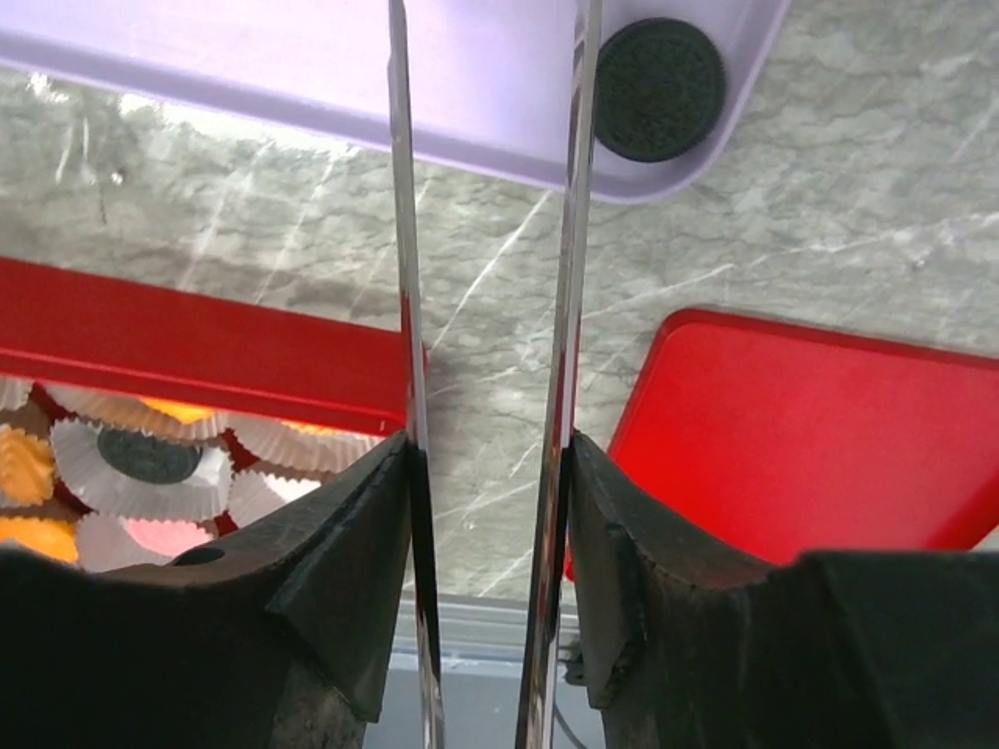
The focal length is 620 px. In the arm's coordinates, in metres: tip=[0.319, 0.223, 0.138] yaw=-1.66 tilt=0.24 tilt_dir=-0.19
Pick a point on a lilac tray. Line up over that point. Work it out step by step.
Lilac tray: pixel (300, 63)
Going straight down, the gripper lands at: (493, 234)
Gap right in the image ≈ -0.064 m
Gap up in the image ≈ 0.066 m
Image right, in the arm's axes = (cos(yaw), sin(yaw)) = (cos(-1.66), sin(-1.66)) = (-0.089, -0.996)
Image up, in the arm's axes = (-sin(yaw), cos(yaw)) = (0.996, -0.089)
Move = gap right × image right + gap up × image up = -0.064 × (-0.089, -0.996) + 0.066 × (0.996, -0.089) = (0.071, 0.058) m
New position = tip + move = (0.319, 0.223) + (0.071, 0.058) = (0.390, 0.281) m
Length of the move = √(0.071² + 0.058²) = 0.092 m
Lined up before moving (within 0.02 m)? 0.092 ≥ 0.02, so no
